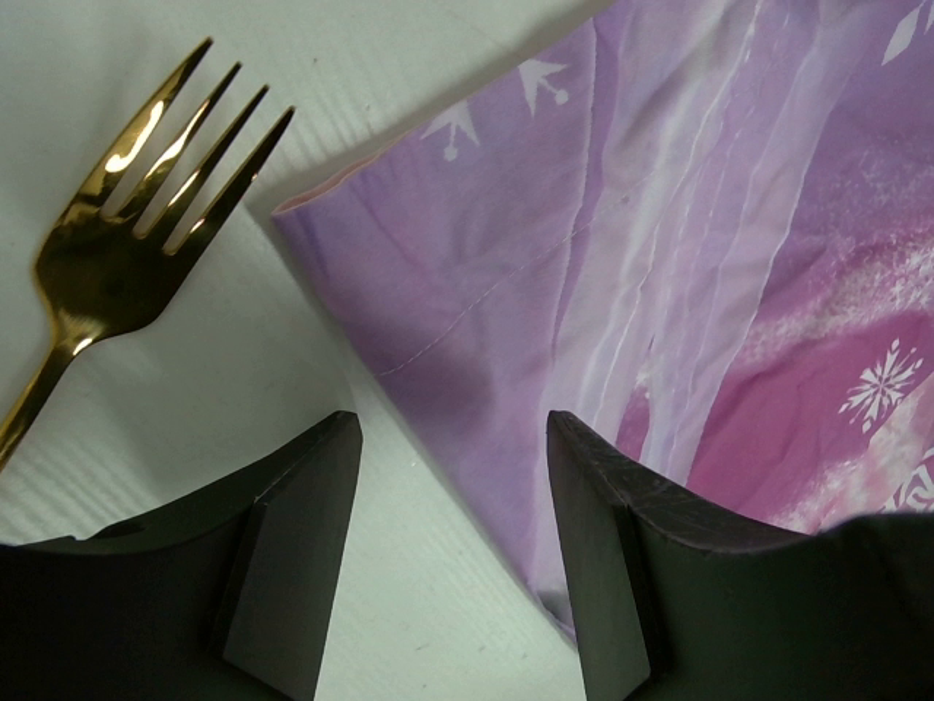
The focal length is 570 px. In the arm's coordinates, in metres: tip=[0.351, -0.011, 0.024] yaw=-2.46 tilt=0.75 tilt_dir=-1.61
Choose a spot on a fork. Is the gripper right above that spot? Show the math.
Fork: pixel (108, 278)
Where the gripper would land: (431, 408)
Error right in the picture ~ -0.068 m
Error up in the picture ~ 0.043 m
Picture right, in the arm's axes = (cos(yaw), sin(yaw)) = (cos(-2.46), sin(-2.46)) = (-0.777, -0.630)
Picture up, in the arm's axes = (-sin(yaw), cos(yaw)) = (0.630, -0.777)
Move = error right * picture right + error up * picture up = -0.068 * (-0.777, -0.630) + 0.043 * (0.630, -0.777) = (0.080, 0.009) m
New position = tip + move = (0.351, -0.011) + (0.080, 0.009) = (0.431, -0.002) m
Distance to move = sqrt(0.080**2 + 0.009**2) = 0.081 m
Lined up (within 0.02 m)? 0.081 >= 0.02, so no
